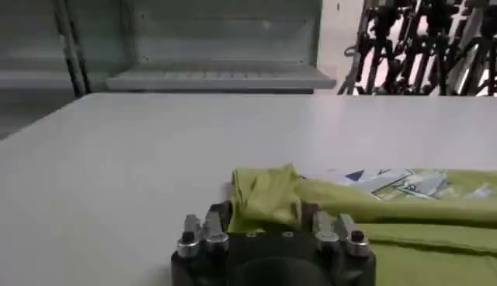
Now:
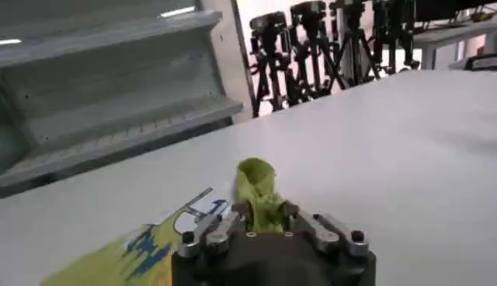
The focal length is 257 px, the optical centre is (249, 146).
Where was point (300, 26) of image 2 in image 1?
[424, 17]
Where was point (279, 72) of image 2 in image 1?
[383, 60]
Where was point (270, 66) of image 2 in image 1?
[375, 51]
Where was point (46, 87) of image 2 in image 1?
[160, 11]
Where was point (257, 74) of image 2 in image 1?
[352, 56]
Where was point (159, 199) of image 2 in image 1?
[279, 134]
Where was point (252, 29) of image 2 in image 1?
[369, 7]
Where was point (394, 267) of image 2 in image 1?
out of view
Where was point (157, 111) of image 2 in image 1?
[247, 63]
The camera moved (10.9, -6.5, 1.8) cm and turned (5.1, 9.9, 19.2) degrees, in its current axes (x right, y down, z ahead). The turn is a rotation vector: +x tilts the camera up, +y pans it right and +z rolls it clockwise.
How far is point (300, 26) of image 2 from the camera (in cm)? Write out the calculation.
Match in image 1: (424, 17)
Lens distortion: small
Without the rotation = (424, 17) rotated by (-5.1, -9.9, -19.2) degrees = (320, 16)
Disparity in x = 320 − 300 = 20 px
Pixels from centre = 320 − 249 = 71 px
Depth = (focal length × move right − pixels from centre × move ahead) / disparity = (257 × 10.9 − 71 × 1.8) / 20 = (2801.3 − 127.8) / 20 = 2673.5 / 20 = 133.7 cm
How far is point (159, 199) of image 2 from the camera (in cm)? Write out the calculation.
Match in image 1: (279, 134)
Lens distortion: small
Without the rotation = (279, 134) rotated by (-5.1, -9.9, -19.2) degrees = (233, 155)
Disparity in x = 233 − 159 = 74 px
Pixels from centre = 233 − 249 = -16 px
Depth = (focal length × move right − pixels from centre × move ahead) / disparity = (257 × 10.9 − (-16) × 1.8) / 74 = (2801.3 − (-28.8)) / 74 = 2830.1 / 74 = 38.2 cm
